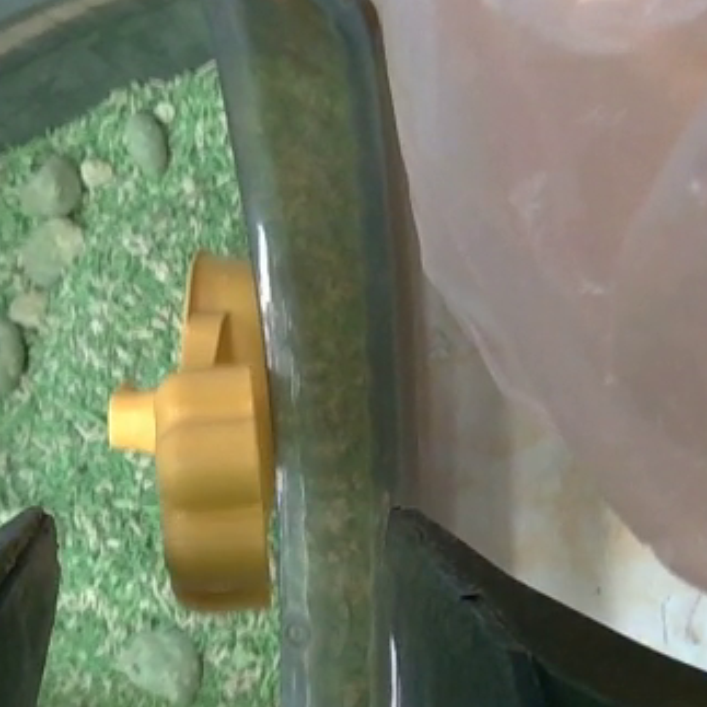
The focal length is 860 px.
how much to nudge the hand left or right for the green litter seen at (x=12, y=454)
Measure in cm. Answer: left: 10.3 cm
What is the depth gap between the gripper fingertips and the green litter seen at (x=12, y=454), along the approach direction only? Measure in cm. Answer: 15.5 cm
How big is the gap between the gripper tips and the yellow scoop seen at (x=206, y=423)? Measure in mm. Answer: 65 mm
